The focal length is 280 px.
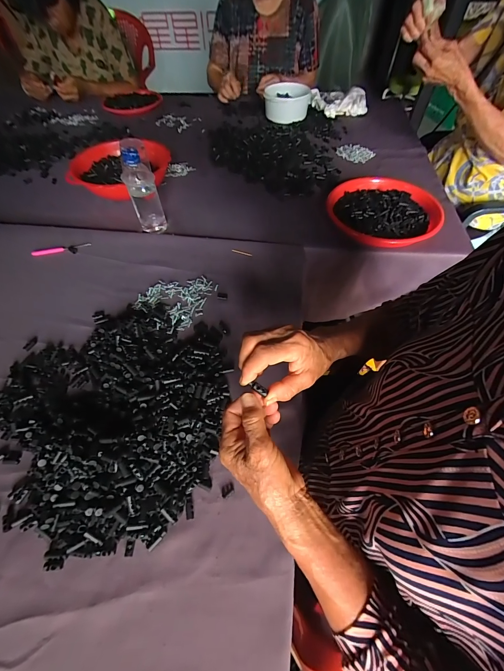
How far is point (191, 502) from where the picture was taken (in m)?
0.346

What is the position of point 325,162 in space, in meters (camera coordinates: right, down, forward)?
(0.219, -0.517, 0.847)

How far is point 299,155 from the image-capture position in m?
0.877

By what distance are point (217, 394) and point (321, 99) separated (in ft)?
4.035

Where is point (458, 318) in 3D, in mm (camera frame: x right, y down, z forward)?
(184, -15, 253)

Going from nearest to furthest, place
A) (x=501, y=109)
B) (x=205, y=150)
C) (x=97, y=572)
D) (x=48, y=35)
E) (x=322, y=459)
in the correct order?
(x=97, y=572) → (x=322, y=459) → (x=501, y=109) → (x=205, y=150) → (x=48, y=35)

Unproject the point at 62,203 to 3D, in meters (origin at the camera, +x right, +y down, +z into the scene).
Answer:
(-0.515, -0.359, 0.769)

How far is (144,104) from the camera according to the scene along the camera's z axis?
1.084 m

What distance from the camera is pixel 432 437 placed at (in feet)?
0.695

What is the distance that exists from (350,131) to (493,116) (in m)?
0.414

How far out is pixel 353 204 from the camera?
27.60 inches

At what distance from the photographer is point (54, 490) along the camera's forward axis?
0.339 metres

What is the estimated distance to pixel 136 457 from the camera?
34.4cm

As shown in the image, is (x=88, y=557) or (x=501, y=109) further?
(x=501, y=109)

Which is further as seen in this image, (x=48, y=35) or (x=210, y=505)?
(x=48, y=35)

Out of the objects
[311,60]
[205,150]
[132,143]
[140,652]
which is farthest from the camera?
[311,60]

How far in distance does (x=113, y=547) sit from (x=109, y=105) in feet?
4.874

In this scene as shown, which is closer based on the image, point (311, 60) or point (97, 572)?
point (97, 572)

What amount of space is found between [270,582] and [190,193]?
0.836 m

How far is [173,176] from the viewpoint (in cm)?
85.0

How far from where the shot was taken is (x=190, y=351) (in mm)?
451

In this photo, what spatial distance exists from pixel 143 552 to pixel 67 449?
0.148 m

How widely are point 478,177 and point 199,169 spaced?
30.65 inches
